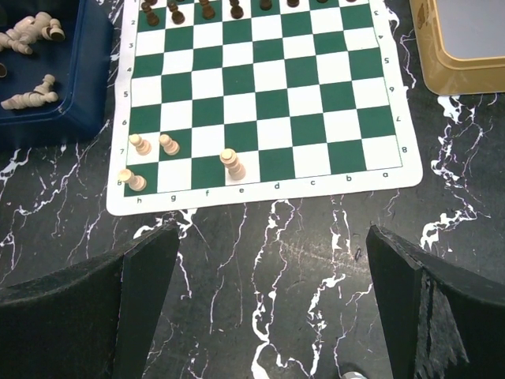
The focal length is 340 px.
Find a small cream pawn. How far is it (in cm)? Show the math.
Pixel: (137, 183)
Opposite edges: (119, 174), (144, 187)
Size in the image = √((144 − 119)² + (187 − 174)²) = 28 px
Real size ≈ 3.0 cm
Depth = focal length × real size ÷ size in the image = 340 × 3.0 ÷ 28 = 36.4 cm
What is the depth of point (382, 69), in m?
0.389
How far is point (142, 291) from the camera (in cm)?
11.5
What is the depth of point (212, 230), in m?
0.348
